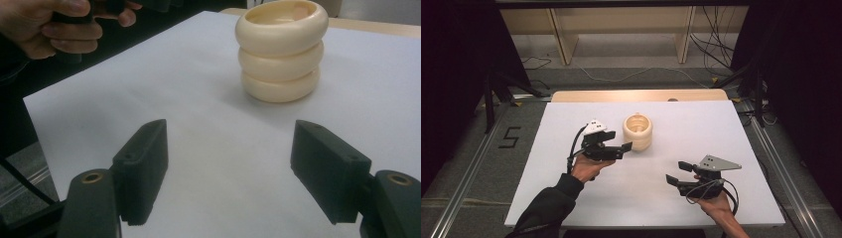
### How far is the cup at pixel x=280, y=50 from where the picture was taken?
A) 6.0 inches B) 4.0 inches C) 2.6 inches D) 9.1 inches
D

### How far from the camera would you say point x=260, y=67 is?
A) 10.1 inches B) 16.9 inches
A

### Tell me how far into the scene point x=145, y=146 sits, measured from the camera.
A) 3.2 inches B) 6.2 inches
A

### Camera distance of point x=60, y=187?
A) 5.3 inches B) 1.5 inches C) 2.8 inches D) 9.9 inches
D

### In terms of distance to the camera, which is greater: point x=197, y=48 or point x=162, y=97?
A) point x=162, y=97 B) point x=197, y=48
B

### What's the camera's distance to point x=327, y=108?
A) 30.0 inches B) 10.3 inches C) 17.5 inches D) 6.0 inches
B

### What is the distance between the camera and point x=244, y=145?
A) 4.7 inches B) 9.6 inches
B

